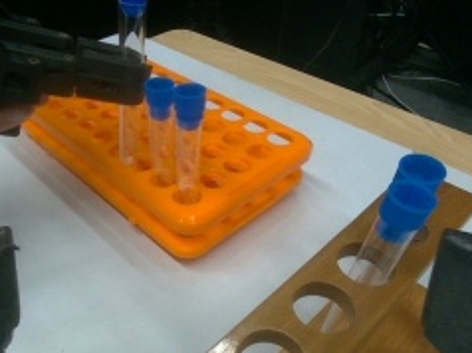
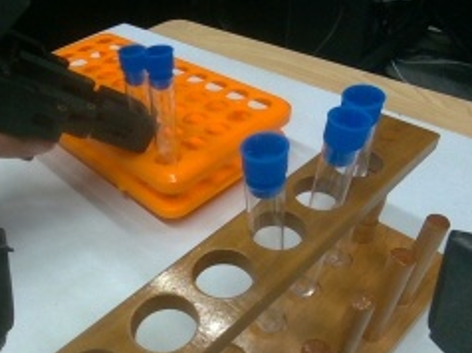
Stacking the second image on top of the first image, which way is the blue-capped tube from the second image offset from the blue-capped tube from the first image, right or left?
left
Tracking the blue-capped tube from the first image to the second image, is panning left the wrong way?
no
